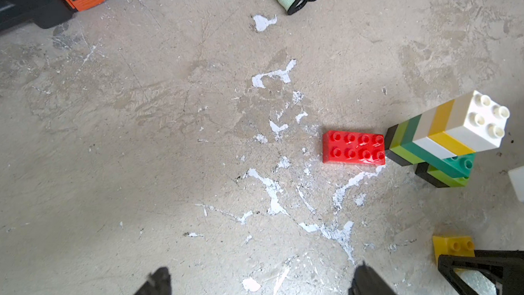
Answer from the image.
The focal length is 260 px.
Input: Which way, right or left, should the partly built giraffe near (439, 136) be shifted to be centred horizontally in the image?
Output: left
Input: Tell me whether the partly built giraffe near (439, 136) is left or right of the loose red lego brick near (353, 146) in the image.
Output: right
